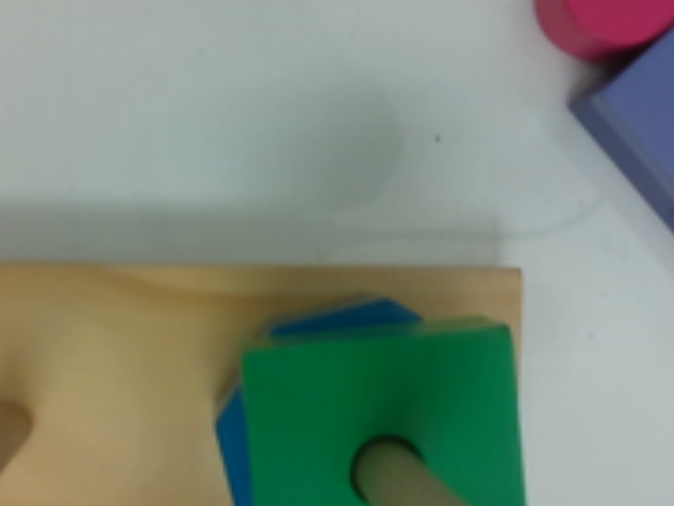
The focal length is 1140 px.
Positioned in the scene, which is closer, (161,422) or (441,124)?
(161,422)

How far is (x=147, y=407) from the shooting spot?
0.973 ft

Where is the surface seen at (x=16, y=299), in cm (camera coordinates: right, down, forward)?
(-8.3, 1.2, 29.2)

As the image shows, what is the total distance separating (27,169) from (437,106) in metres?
0.114

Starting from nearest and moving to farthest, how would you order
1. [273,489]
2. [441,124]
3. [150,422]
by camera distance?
[273,489]
[150,422]
[441,124]

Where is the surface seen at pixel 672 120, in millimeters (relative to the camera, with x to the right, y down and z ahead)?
(85, -34, 301)

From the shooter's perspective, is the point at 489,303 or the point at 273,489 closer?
the point at 273,489

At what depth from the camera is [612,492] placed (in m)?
0.328

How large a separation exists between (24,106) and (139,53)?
0.112 feet

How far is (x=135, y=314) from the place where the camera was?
0.970ft

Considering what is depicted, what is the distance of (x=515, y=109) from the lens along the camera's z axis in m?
0.323

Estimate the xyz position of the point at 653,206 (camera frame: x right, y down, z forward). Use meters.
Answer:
(0.088, -0.013, 0.326)

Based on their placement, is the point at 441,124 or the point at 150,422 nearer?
the point at 150,422

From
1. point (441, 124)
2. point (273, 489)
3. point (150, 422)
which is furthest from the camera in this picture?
point (441, 124)

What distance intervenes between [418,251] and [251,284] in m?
0.051

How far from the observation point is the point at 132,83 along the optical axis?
1.020ft

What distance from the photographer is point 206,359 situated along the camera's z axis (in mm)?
298

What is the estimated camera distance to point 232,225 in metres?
0.315

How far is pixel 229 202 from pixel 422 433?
9.9cm

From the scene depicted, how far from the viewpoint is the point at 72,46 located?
0.309 meters

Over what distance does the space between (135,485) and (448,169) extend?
0.399 feet

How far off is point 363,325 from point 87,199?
0.089 metres

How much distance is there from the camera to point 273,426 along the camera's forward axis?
24.2 centimetres
